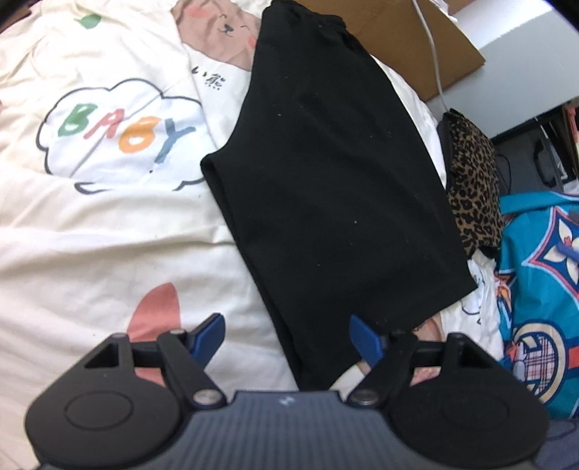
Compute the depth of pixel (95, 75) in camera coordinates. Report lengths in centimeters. Approximately 16.7 cm.
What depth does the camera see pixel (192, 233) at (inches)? Pixel (192, 233) sits about 7.2 in away.
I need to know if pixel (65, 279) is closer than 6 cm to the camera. No
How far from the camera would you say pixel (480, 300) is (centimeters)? Estimated at 42.4 cm.
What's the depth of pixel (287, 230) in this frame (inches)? About 8.5 in.
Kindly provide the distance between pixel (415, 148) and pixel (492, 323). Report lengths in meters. ~0.391 m
